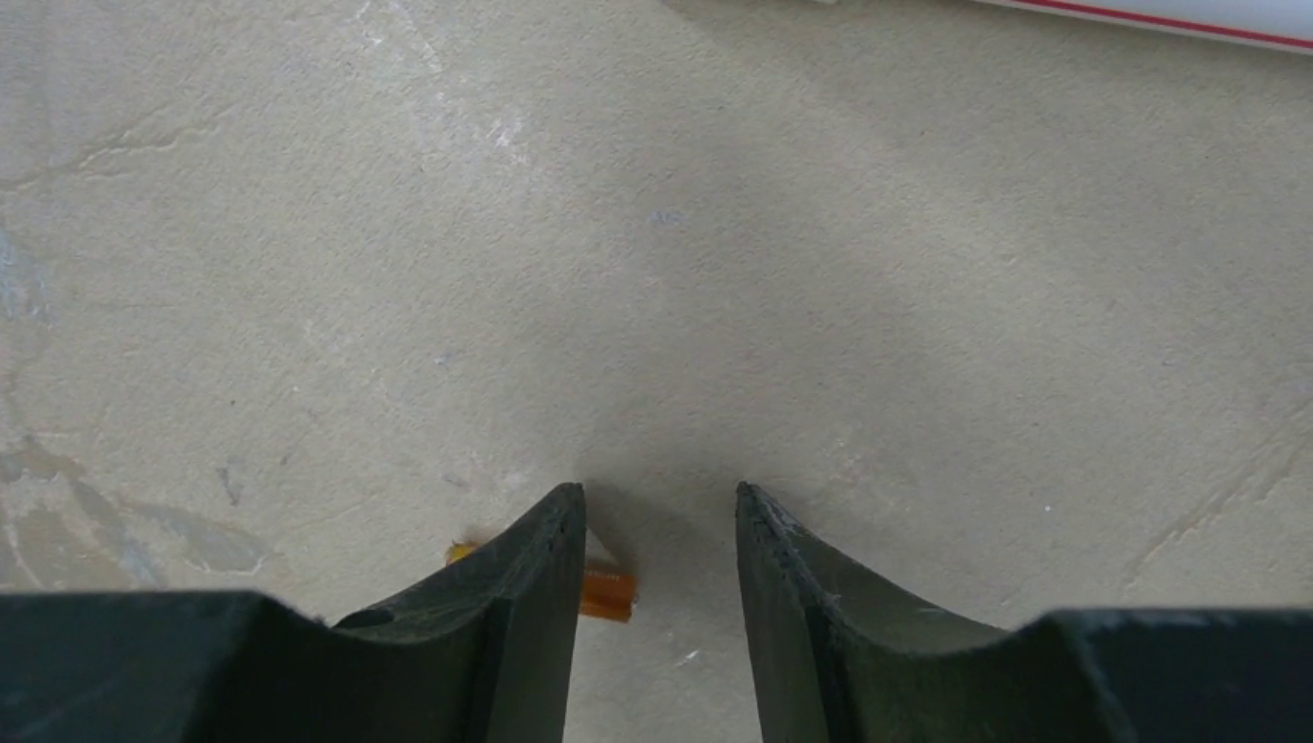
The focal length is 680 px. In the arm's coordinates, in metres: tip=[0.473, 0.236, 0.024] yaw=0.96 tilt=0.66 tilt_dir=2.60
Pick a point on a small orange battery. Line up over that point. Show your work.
Small orange battery: pixel (609, 599)
Spot straight below the gripper: (662, 491)
Error right in the picture: about -0.012 m
Error up in the picture: about -0.025 m
Picture right, in the arm's axes = (cos(yaw), sin(yaw)) = (cos(0.96), sin(0.96)) = (0.574, 0.819)
Picture up, in the arm's axes = (-sin(yaw), cos(yaw)) = (-0.819, 0.574)
Move = error right * picture right + error up * picture up = -0.012 * (0.574, 0.819) + (-0.025) * (-0.819, 0.574) = (0.014, -0.024) m
Goal = tip + move = (0.473, 0.236) + (0.014, -0.024) = (0.487, 0.212) m
Distance to move = sqrt(0.014^2 + (-0.024)^2) = 0.028 m
Lined up to begin with (within 0.02 m)? 0.028 >= 0.02, so no
